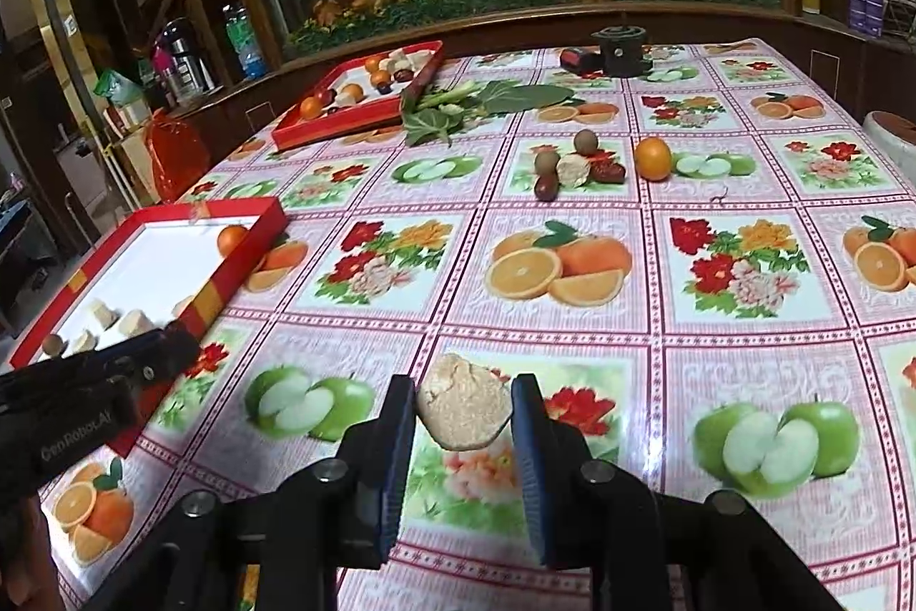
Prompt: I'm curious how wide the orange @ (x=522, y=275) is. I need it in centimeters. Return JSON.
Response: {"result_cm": 4.5}

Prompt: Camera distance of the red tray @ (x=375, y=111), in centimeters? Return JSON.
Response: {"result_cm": 49.9}

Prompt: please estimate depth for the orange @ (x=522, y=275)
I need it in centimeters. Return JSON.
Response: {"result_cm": 26.7}

